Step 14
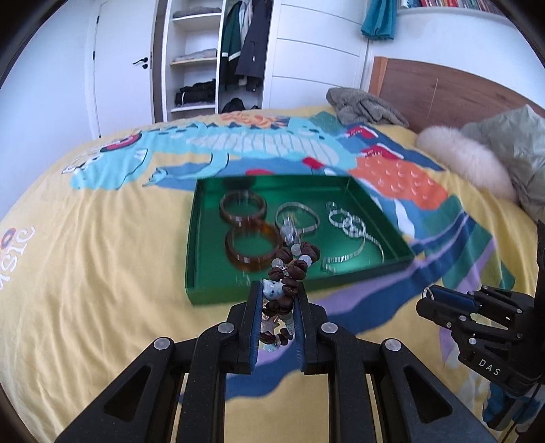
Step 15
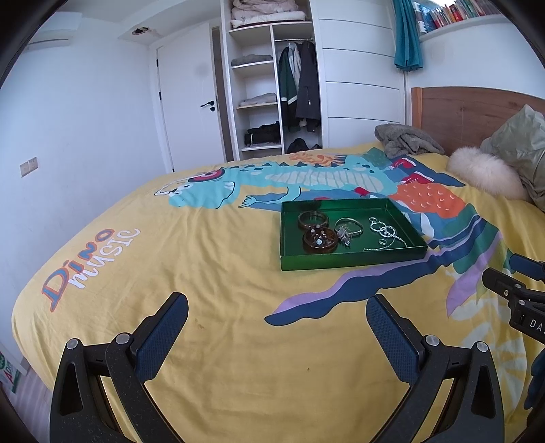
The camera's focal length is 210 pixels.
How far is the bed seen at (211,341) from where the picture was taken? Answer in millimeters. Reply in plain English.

Somewhere near 267 millimeters.

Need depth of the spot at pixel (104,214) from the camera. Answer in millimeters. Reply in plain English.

It's 766 millimeters away.

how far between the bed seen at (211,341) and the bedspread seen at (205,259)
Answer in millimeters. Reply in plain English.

~195 millimeters

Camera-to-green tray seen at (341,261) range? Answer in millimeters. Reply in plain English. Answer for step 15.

It's about 361 millimeters away.

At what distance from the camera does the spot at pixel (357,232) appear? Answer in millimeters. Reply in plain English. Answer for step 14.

Looks like 319 millimeters.

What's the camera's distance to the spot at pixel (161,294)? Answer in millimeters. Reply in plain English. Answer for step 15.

Somewhere near 340 millimeters.

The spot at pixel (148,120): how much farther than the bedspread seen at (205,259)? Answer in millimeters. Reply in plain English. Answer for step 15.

It's 1453 millimeters deeper.

